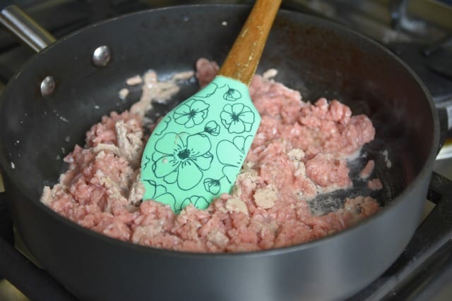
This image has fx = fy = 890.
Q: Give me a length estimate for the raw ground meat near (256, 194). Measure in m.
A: ~0.207 meters
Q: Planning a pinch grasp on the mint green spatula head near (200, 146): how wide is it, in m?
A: ~0.059 meters
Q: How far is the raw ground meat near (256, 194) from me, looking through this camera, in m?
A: ~0.540 meters
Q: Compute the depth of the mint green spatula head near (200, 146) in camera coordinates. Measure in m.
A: ~0.565 meters
